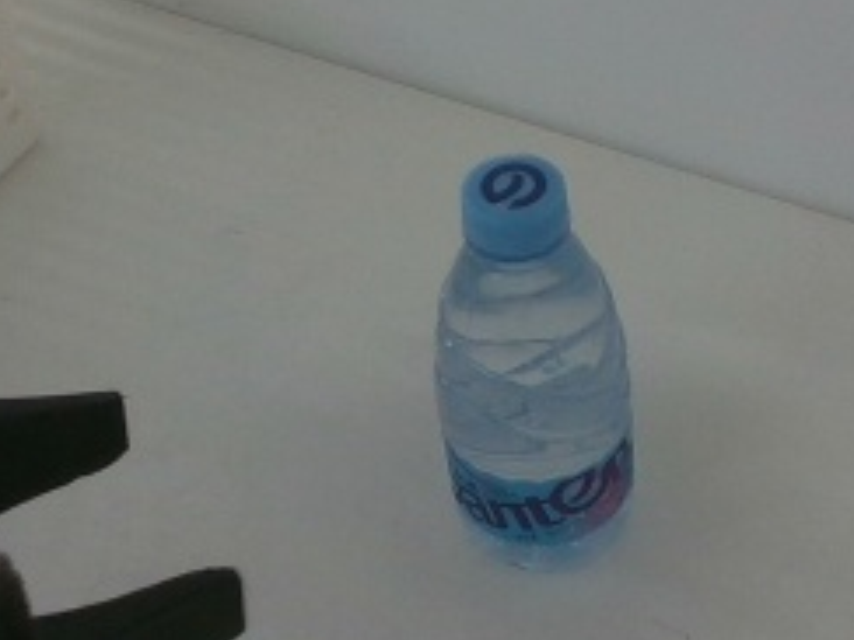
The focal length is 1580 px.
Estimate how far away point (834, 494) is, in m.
0.590
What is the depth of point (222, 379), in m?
0.639
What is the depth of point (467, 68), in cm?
74.9
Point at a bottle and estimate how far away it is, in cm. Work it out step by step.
Position in the image: (537, 386)
Edge pixels: (439, 367), (624, 354)
Span in the image = sqrt((624 - 439)^2 + (367 - 354)^2) = 185 px
Actual span: about 5.9 cm
Depth = focal length * actual span / span in the image = 1580 * 5.9 / 185 = 50.4 cm
